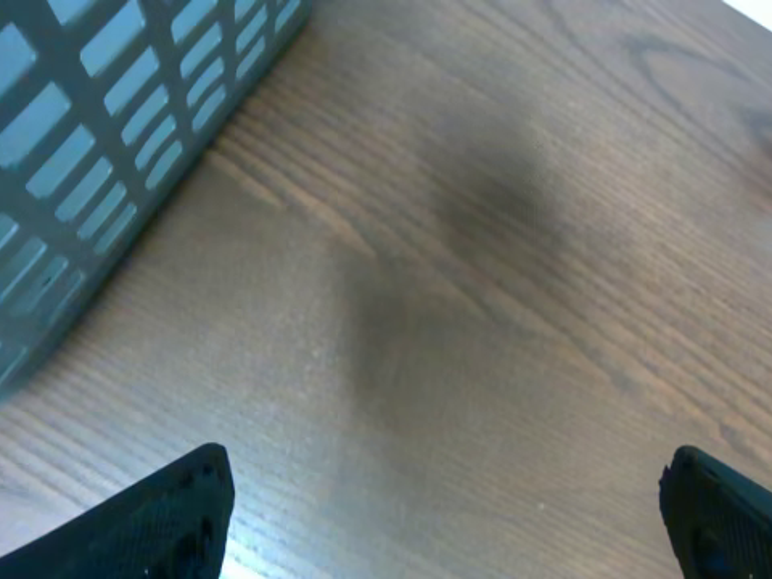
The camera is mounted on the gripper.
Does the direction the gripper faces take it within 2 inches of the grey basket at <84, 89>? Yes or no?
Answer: No
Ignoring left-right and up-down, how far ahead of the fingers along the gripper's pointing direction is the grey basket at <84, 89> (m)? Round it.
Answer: 0.10 metres forward.
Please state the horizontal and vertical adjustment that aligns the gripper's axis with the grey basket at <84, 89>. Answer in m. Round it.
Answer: 0.11 metres left, 0.06 metres up.
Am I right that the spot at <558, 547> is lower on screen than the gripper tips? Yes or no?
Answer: Yes.
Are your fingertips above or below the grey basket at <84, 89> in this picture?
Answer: Below.
